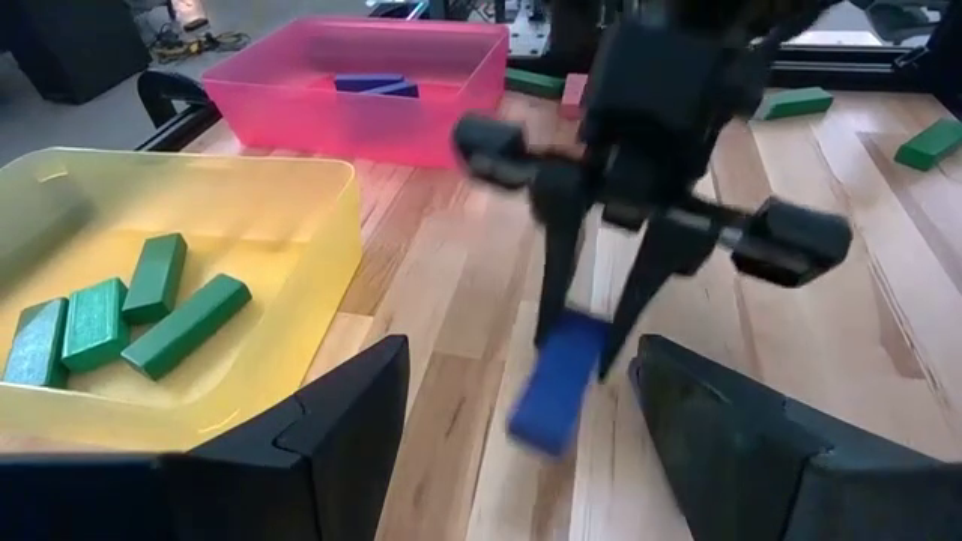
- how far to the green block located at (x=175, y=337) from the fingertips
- Distance is 0.26 metres.
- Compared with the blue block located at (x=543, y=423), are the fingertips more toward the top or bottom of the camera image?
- The fingertips are closer to the top edge than the blue block located at (x=543, y=423).
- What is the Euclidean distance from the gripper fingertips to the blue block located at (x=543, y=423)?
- 0.10 metres.
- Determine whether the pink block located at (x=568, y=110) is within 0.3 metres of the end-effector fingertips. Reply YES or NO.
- NO
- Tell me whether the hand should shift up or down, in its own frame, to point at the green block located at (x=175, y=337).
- Move the gripper down.
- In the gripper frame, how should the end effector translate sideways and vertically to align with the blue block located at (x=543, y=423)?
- It's 0.01 metres to the right and 0.07 metres down in the gripper's frame.
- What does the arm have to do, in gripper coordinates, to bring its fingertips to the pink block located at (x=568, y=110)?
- The hand-frame displacement from the fingertips to the pink block located at (x=568, y=110) is 0.07 metres to the right, 0.04 metres up and 0.41 metres forward.
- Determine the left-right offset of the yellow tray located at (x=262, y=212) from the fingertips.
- Just about 0.18 metres to the left.
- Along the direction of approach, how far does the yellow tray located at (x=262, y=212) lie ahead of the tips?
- Around 0.26 metres forward.
